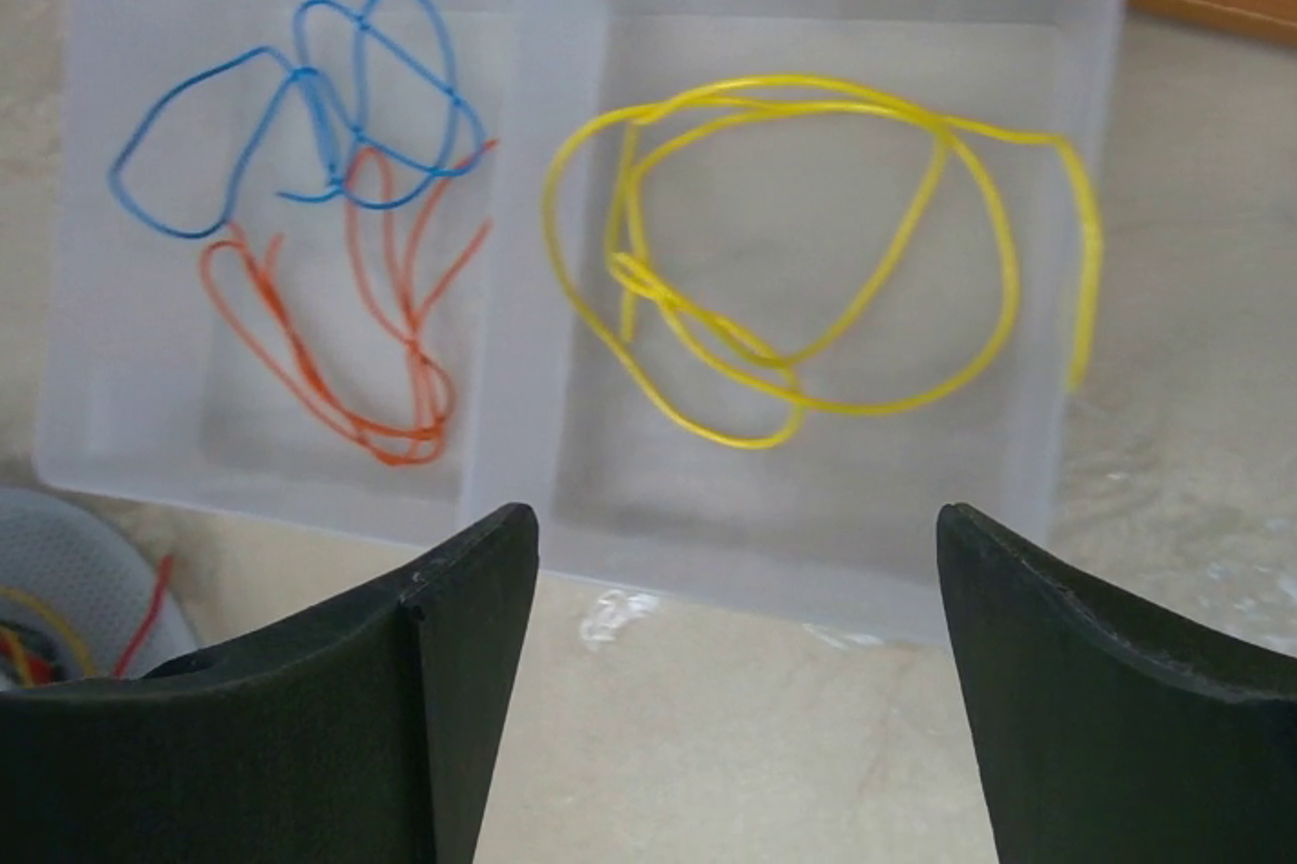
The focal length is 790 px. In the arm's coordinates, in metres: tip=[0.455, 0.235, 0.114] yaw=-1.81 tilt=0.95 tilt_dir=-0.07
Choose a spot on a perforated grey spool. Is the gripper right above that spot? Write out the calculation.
Perforated grey spool: at (40, 546)
Going straight down, the gripper lands at: (810, 501)
Offset right in the picture: about -0.302 m
Offset up in the picture: about -0.021 m
Picture right, in the arm's axes = (cos(yaw), sin(yaw)) = (cos(-1.81), sin(-1.81)) = (-0.237, -0.972)
Picture up, in the arm's axes = (-sin(yaw), cos(yaw)) = (0.972, -0.237)
Move = offset right * picture right + offset up * picture up = -0.302 * (-0.237, -0.972) + (-0.021) * (0.972, -0.237) = (0.051, 0.299) m
Goal = tip + move = (0.455, 0.235) + (0.051, 0.299) = (0.506, 0.534) m
Length of the move = sqrt(0.051^2 + 0.299^2) = 0.303 m
Lined up (within 0.02 m)? 0.303 >= 0.02, so no
